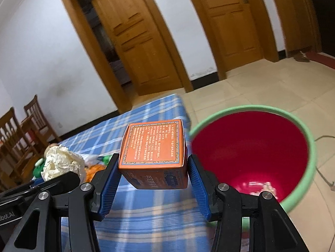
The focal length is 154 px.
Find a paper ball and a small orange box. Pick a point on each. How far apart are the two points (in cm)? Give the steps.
Paper ball: pixel (61, 161), depth ≈ 13.0 cm
Small orange box: pixel (153, 146), depth ≈ 10.8 cm
Offset across the image ≈ 9.9 cm
Depth offset = 13.0 − 10.8 = 2.2 cm
Distance = √(offset across the image² + depth offset²) = √(9.9² + 2.2²) = 10.1 cm
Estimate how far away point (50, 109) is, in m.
1.98
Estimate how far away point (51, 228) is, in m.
0.04
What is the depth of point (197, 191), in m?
0.08
